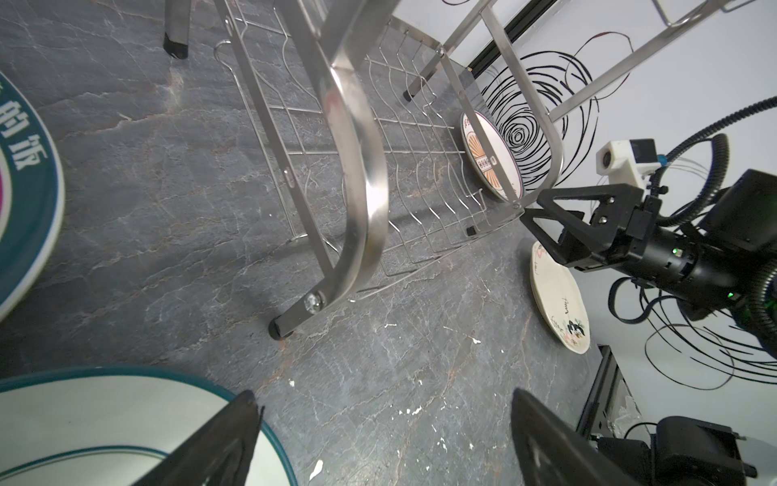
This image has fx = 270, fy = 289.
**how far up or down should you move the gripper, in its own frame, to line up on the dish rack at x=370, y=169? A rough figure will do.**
Move 7 centimeters up.

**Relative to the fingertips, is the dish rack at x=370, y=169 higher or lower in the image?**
In the image, the dish rack at x=370, y=169 appears higher than the fingertips.

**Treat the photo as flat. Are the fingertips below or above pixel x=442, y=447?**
The fingertips appear above pixel x=442, y=447 in the photo.

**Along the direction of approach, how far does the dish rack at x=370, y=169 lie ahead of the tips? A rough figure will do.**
About 3 centimeters along the axis.

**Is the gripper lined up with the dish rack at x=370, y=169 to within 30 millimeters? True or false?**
false

